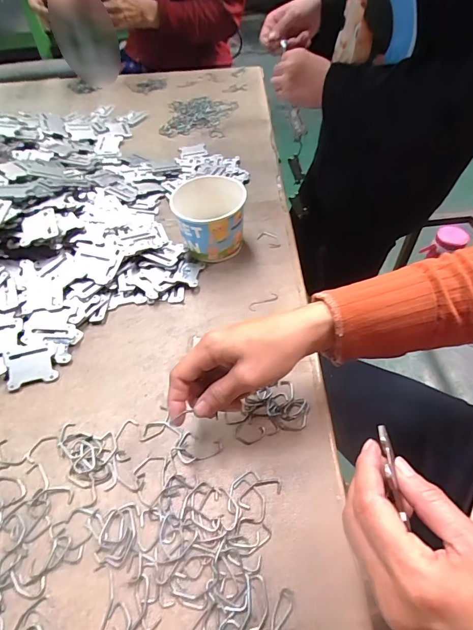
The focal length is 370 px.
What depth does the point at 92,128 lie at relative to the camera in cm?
71.5

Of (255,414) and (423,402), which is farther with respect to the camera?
(423,402)

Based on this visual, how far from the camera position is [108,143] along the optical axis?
2.261 ft

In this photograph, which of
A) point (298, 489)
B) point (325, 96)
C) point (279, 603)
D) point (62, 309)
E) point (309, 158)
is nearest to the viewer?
point (279, 603)

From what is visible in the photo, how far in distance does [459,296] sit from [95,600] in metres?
0.354

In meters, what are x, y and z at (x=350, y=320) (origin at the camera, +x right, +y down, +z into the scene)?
(0.085, 0.004, 0.279)

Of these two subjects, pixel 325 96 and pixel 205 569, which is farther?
pixel 325 96

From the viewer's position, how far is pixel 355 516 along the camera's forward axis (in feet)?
0.668

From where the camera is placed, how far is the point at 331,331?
281 millimetres

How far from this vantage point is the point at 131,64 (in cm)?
98.6

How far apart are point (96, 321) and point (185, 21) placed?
81.5cm

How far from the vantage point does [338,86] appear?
505 millimetres

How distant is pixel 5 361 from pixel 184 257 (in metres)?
0.235

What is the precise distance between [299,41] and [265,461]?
2.013 ft

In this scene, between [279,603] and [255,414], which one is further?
[255,414]

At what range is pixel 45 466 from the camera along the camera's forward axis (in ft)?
1.102

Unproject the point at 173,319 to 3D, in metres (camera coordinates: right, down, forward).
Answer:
(-0.073, 0.005, 0.437)

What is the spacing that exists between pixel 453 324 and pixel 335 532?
187 millimetres

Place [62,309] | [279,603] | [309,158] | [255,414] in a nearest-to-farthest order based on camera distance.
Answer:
[279,603], [255,414], [62,309], [309,158]

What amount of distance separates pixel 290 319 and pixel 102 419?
0.212m

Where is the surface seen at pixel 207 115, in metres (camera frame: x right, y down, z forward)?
(-0.057, -0.395, 0.739)

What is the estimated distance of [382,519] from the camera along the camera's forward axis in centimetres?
19.0

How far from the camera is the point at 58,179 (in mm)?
519
